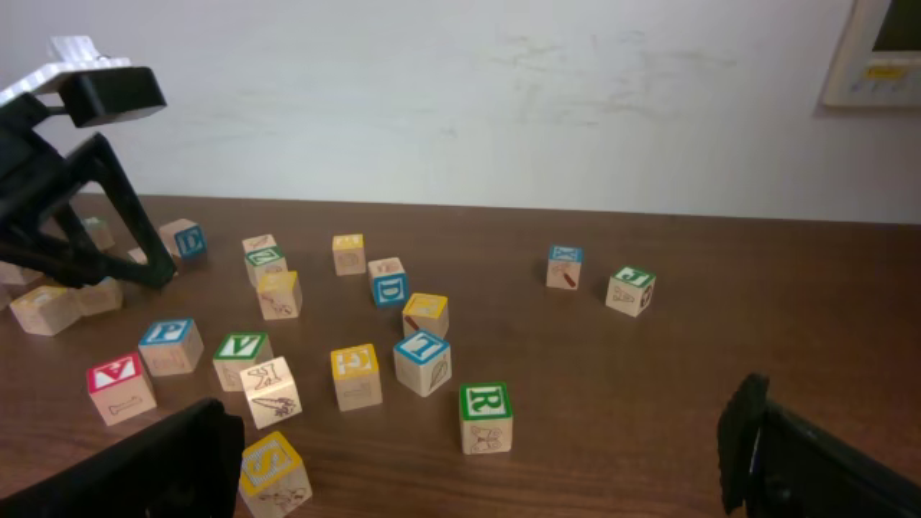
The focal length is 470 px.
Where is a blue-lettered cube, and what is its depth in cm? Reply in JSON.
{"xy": [423, 351], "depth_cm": 33.0}
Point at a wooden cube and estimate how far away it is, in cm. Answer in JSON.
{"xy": [120, 386], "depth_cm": 31.0}
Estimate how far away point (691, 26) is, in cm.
50.7
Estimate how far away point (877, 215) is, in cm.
58.6
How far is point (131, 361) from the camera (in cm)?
32.5
